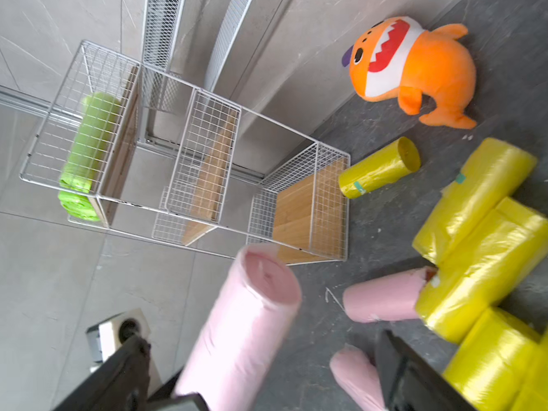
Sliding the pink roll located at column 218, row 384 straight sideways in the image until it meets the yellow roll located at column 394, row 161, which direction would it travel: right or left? right
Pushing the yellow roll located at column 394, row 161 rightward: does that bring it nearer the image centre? no
